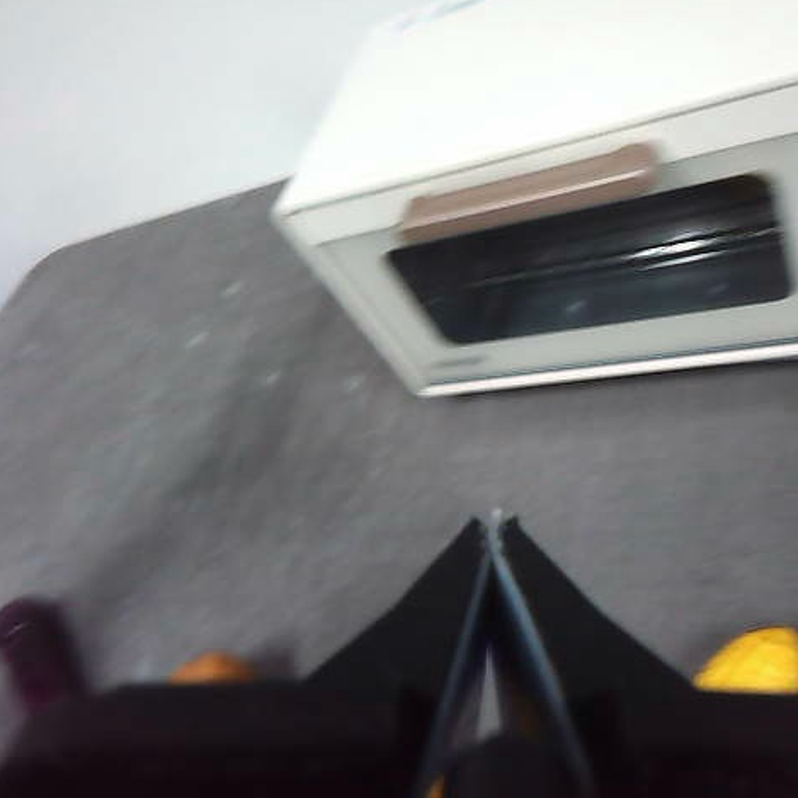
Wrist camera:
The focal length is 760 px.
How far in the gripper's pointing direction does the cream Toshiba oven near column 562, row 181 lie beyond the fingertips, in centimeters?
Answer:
25.5 cm
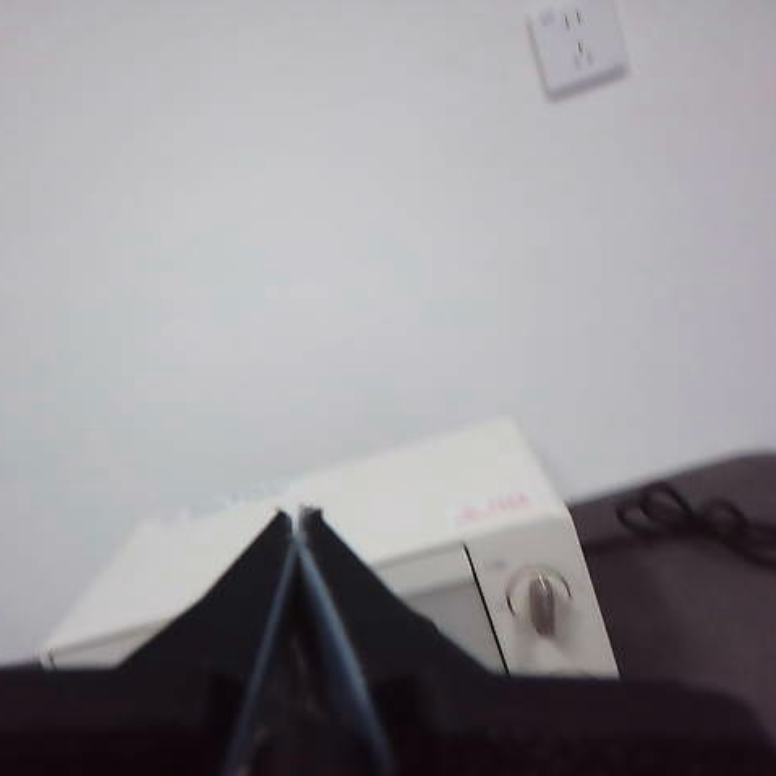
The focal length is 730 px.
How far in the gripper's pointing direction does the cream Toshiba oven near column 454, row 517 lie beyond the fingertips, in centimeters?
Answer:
29.4 cm
